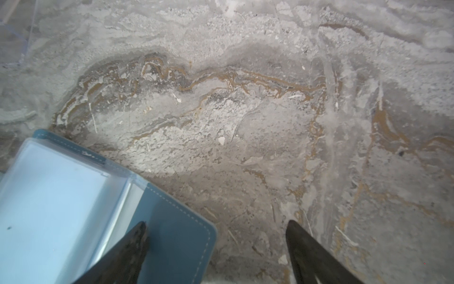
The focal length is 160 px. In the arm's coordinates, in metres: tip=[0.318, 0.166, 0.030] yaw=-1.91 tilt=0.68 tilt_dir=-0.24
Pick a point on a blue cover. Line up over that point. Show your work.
Blue cover: at (176, 233)
Going straight down, the gripper lands at: (216, 220)
Gap right in the image ≈ -0.022 m
Gap up in the image ≈ -0.003 m
Image right, in the arm's axes = (cos(yaw), sin(yaw)) = (cos(-1.91), sin(-1.91)) = (-0.333, -0.943)
Image up, in the arm's axes = (-sin(yaw), cos(yaw)) = (0.943, -0.333)
Move = gap right * image right + gap up * image up = -0.022 * (-0.333, -0.943) + (-0.003) * (0.943, -0.333) = (0.004, 0.022) m
Goal = tip + move = (0.318, 0.166) + (0.004, 0.022) = (0.322, 0.188) m
Distance to move = sqrt(0.004^2 + 0.022^2) = 0.022 m
Already lined up (within 0.02 m)? 0.022 >= 0.02, so no
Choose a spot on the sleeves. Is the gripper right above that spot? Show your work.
Sleeves: at (49, 196)
Going straight down, the gripper lands at: (216, 220)
Gap right in the image ≈ -0.117 m
Gap up in the image ≈ 0.016 m
Image right, in the arm's axes = (cos(yaw), sin(yaw)) = (cos(-1.91), sin(-1.91)) = (-0.333, -0.943)
Image up, in the arm's axes = (-sin(yaw), cos(yaw)) = (0.943, -0.333)
Move = gap right * image right + gap up * image up = -0.117 * (-0.333, -0.943) + 0.016 * (0.943, -0.333) = (0.054, 0.105) m
Goal = tip + move = (0.318, 0.166) + (0.054, 0.105) = (0.372, 0.271) m
Distance to move = sqrt(0.054^2 + 0.105^2) = 0.118 m
Lined up (within 0.02 m)? 0.118 >= 0.02, so no
